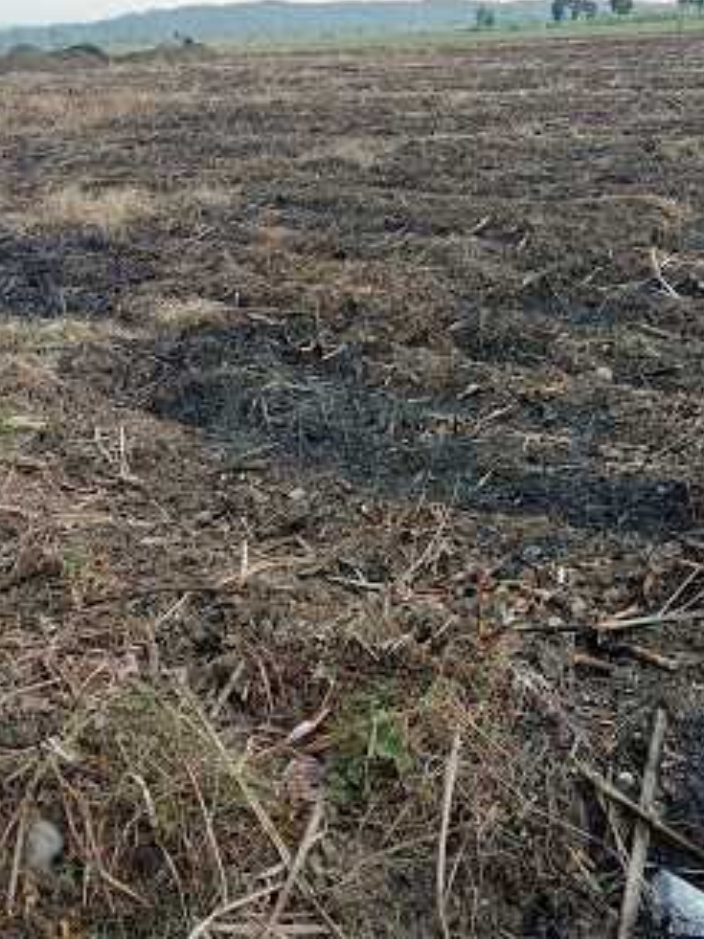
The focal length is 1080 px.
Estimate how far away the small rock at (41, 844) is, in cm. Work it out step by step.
Opposite edges: (42, 818), (42, 872)
True size ≈ 13.5 cm
Apparent size = 872 − 818 = 54 px
Distance from the camera = focal length × true size / apparent size = 1080 × 13.5 / 54 = 270.0 cm
